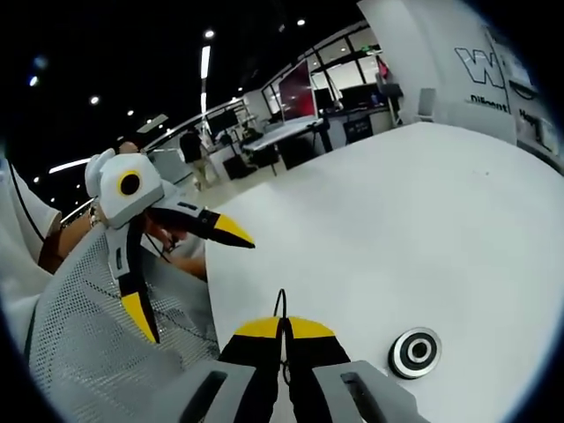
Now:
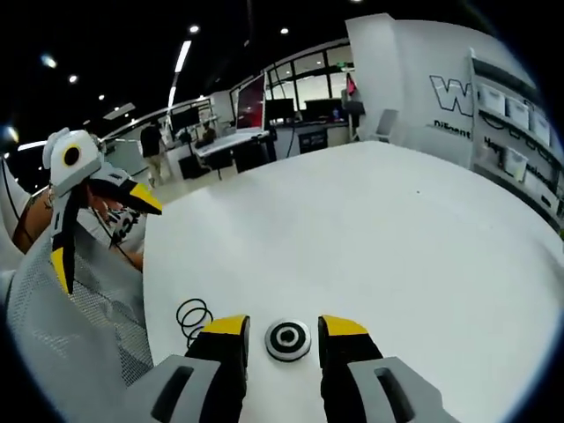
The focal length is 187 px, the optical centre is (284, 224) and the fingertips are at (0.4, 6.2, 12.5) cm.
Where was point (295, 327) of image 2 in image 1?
[428, 339]
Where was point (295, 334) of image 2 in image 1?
[428, 347]
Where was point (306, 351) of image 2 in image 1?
[433, 367]
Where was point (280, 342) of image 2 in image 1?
[411, 357]
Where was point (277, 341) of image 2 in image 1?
[407, 355]
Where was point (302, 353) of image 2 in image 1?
[429, 370]
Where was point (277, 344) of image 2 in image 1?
[406, 358]
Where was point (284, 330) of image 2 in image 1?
[416, 343]
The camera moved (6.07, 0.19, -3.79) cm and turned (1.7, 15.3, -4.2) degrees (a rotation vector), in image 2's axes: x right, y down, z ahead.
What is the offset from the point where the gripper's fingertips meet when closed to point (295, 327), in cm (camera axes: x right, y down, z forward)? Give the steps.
Match in image 1: (428, 339)
Lens distortion: too large to triangulate
Estimated depth: about 15.0 cm
Right of the camera: about 1.0 cm
Down from the camera: about 9.3 cm
From the fingertips = (right, down, depth) - fingertips = (1.0, 9.3, 15.0) - (0.4, 6.2, 12.5) = (0.6, 3.1, 2.5) cm
Is that point where the fingertips would close? no
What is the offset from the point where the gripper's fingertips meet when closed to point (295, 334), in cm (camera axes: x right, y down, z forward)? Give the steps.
Match in image 1: (428, 347)
Lens distortion: too large to triangulate
Estimated depth: about 14.3 cm
Right of the camera: about 1.0 cm
Down from the camera: about 9.6 cm
From the fingertips = (right, down, depth) - fingertips = (1.0, 9.6, 14.3) - (0.4, 6.2, 12.5) = (0.6, 3.4, 1.8) cm
Is that point where the fingertips would close? no
